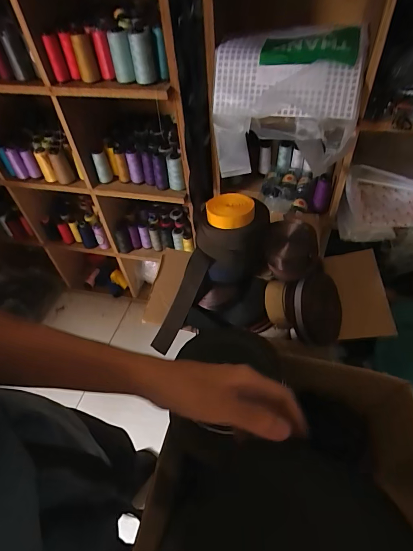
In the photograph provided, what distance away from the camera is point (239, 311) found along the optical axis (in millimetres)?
698

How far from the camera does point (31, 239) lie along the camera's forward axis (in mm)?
1422

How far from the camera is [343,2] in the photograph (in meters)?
0.852

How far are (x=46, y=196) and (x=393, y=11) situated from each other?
125.2 cm

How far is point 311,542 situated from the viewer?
1.730ft

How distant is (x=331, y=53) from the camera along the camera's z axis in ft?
2.254

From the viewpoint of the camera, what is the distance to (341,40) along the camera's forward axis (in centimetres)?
68.2

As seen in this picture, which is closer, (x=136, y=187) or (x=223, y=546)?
(x=223, y=546)

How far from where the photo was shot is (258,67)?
2.344ft

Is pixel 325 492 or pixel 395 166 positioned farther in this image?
pixel 395 166

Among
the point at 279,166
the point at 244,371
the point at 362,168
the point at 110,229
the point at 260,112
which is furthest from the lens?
the point at 110,229

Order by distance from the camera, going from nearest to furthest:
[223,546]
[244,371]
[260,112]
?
[244,371] < [223,546] < [260,112]

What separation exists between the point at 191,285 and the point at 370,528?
19.21 inches

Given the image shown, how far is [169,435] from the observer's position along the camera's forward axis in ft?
1.703

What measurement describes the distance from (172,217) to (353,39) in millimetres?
803

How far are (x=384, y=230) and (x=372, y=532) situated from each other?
700 millimetres

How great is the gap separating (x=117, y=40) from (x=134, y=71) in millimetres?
66

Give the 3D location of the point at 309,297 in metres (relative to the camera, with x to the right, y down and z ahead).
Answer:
(0.192, 0.042, 0.638)

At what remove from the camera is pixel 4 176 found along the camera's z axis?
1175mm

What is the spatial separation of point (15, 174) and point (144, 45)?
2.197ft

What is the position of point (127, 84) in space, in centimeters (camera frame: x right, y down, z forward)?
(-19.2, -46.4, 82.9)

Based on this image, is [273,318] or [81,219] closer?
[273,318]

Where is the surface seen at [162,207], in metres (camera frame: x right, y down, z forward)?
(-0.175, -0.266, 1.342)
